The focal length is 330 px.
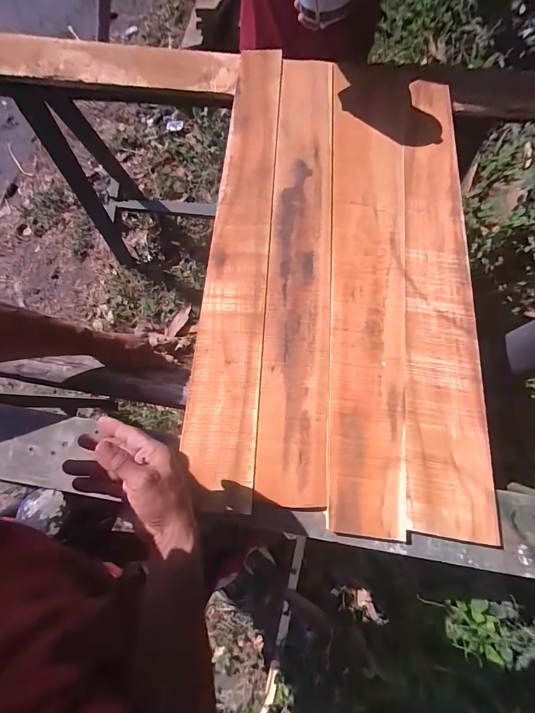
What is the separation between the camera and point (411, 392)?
0.552m

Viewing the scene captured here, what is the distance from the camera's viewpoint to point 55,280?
1581mm

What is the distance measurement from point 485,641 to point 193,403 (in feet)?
3.516

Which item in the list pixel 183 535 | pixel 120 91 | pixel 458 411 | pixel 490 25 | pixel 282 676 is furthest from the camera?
pixel 490 25

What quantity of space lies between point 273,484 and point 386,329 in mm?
330

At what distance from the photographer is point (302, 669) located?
103.5cm

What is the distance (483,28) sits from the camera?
171.9 cm

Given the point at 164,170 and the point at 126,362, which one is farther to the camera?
the point at 164,170

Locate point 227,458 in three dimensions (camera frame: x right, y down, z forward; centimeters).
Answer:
(-6.5, 16.4, 52.5)

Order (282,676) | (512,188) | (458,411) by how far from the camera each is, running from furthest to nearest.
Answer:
(512,188)
(282,676)
(458,411)

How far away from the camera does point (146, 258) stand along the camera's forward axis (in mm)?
1568

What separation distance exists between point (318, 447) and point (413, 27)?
2.645 m

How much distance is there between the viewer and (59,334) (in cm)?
48.0

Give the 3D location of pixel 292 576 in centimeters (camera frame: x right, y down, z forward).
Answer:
(8.8, 76.4, 112.9)

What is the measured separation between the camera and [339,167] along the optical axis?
0.687m

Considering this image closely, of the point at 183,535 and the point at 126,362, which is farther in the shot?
the point at 126,362

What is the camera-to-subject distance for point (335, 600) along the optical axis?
41.86 inches

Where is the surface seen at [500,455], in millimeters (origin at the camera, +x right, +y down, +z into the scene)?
(1011, 430, 1414)

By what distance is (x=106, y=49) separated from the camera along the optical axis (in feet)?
2.614

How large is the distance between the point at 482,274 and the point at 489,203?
330mm

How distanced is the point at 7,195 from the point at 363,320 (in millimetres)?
2217

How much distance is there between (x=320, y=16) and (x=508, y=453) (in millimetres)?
1611

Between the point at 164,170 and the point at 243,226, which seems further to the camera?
the point at 164,170
